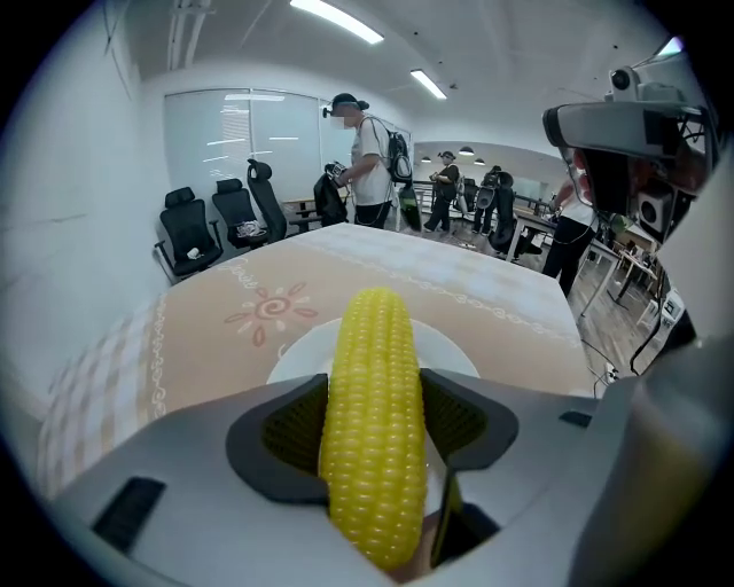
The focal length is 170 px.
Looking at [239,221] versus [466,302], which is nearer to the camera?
[466,302]

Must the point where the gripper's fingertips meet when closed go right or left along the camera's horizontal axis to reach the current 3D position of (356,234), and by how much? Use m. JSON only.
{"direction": "left", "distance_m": 0.044}

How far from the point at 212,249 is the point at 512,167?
6.374 meters

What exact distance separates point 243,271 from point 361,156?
1210mm

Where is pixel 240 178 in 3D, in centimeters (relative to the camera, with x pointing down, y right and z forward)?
(-151.2, -172.6, 174.6)

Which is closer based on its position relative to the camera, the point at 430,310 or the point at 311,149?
the point at 430,310

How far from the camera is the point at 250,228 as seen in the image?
1824 millimetres

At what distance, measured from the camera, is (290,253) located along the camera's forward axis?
34.7 cm

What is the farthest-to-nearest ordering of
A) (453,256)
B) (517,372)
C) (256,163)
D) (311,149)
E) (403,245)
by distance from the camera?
1. (311,149)
2. (256,163)
3. (403,245)
4. (453,256)
5. (517,372)

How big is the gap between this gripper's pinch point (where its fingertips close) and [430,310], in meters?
0.114

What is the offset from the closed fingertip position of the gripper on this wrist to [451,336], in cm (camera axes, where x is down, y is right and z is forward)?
(-0.7, 7.5, 5.4)

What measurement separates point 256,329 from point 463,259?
1.183 ft

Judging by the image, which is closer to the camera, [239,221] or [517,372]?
[517,372]

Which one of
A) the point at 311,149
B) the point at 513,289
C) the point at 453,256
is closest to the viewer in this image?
the point at 513,289

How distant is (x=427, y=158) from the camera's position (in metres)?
4.187

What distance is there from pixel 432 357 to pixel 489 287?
0.175 m

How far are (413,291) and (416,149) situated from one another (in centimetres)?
580.5

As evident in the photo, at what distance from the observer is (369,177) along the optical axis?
1.138 meters

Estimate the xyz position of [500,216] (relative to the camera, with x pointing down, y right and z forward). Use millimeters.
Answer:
(-862, 1501, 1614)

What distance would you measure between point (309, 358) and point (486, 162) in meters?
5.941

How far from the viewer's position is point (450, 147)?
3.759 m

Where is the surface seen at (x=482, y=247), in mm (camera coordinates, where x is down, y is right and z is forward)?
(-779, 1986, 2691)

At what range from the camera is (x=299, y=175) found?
2.373 meters

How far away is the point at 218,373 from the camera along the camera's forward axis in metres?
0.123

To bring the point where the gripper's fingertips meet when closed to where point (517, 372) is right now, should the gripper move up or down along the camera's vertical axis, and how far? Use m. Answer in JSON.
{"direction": "down", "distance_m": 0.021}

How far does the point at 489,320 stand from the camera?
17.9 cm

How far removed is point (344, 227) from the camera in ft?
1.713
